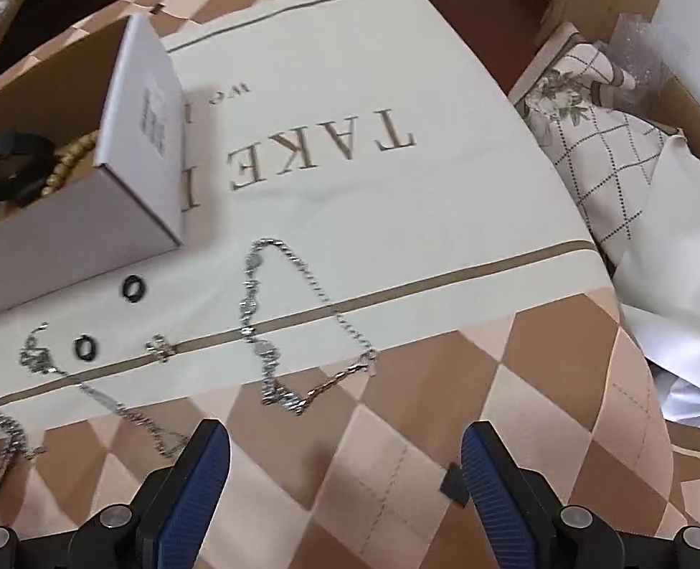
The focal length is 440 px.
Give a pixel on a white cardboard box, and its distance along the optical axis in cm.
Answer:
(47, 257), 18.2 cm

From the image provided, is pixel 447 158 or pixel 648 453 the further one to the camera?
pixel 447 158

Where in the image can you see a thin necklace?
(119, 408)

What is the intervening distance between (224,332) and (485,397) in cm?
11.6

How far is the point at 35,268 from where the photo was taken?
0.608ft

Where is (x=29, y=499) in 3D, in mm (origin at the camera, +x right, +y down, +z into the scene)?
(-174, 113, 171)

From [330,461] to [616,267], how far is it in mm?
462

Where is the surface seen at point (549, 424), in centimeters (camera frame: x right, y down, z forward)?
(8.2, 5.6, 16.1)

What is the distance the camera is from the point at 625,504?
0.14 m

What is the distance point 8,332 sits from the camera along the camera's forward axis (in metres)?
0.21

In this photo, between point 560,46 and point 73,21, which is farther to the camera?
point 73,21

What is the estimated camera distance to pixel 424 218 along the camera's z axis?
20.0 cm

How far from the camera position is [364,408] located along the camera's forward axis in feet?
0.57

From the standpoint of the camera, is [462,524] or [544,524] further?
[462,524]

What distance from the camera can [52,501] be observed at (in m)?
0.17

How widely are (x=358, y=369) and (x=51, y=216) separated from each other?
147 mm

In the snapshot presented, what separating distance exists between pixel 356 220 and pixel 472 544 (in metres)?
0.15

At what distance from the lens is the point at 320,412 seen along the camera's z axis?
17.4 centimetres

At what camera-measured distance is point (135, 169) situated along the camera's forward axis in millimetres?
168

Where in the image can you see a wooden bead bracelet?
(76, 157)
